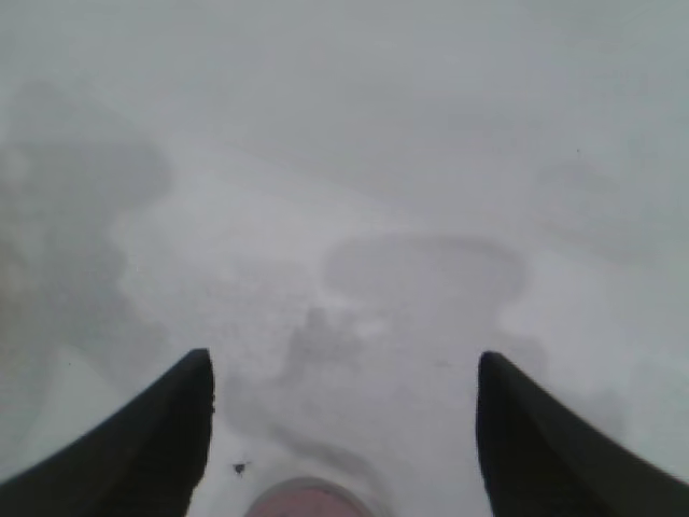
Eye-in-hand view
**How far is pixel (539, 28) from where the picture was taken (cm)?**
25.1 cm.

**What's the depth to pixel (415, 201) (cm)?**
24.0 cm.

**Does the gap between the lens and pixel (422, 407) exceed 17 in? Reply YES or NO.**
NO.

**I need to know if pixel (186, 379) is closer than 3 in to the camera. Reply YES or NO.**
NO.

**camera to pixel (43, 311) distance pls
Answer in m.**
0.257 m.

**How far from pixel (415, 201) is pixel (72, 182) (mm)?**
162 mm.

